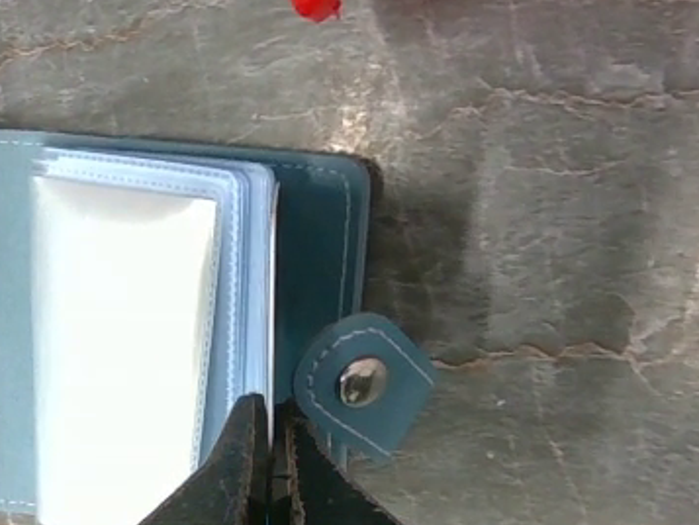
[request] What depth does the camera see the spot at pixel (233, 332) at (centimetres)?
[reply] 16.0 centimetres
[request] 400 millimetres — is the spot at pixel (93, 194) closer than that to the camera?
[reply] yes
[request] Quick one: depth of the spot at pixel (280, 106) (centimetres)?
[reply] 16.5 centimetres
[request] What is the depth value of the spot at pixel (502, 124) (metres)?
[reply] 0.153 metres
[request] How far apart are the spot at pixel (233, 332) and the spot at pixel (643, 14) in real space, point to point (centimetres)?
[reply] 9.7 centimetres
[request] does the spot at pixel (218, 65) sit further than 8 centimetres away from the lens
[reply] yes
